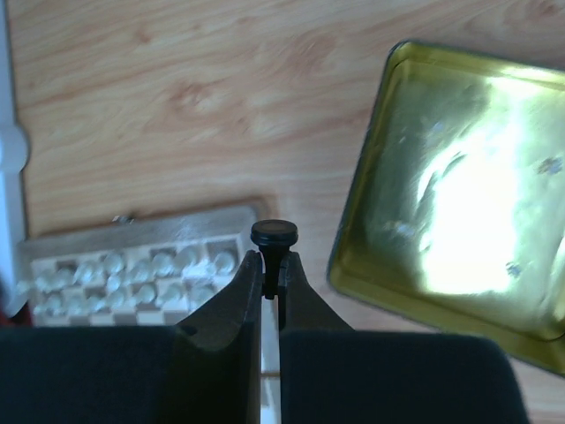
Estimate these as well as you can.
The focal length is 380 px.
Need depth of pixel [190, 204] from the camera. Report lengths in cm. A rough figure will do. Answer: approx. 36 centimetres
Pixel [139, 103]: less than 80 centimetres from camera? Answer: yes
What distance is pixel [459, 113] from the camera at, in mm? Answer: approx. 265 millimetres
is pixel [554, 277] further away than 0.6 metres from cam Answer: no
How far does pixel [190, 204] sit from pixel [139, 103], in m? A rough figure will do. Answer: approx. 0.11 metres
